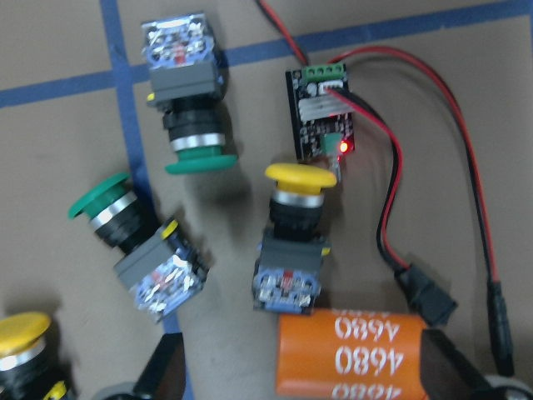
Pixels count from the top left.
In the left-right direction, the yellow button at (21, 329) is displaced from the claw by 15.2 centimetres left.
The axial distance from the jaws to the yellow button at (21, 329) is 5.3 centimetres.
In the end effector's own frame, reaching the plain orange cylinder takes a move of 2.2 centimetres right, 2.4 centimetres down and 3.5 centimetres forward.
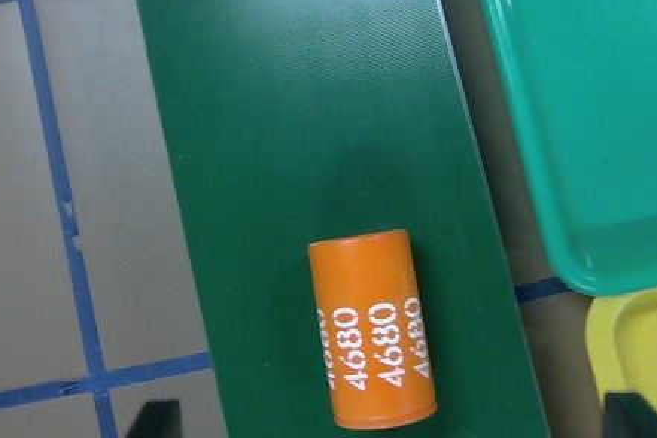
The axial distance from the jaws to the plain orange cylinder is 14.2 centimetres.
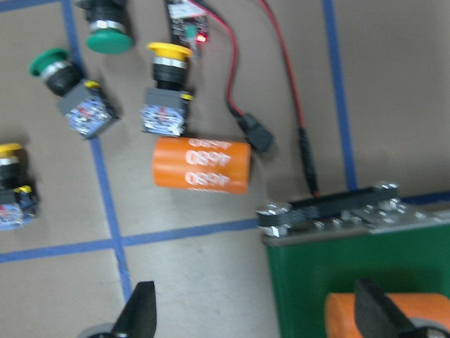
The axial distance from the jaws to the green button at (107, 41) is 13.4 centimetres.
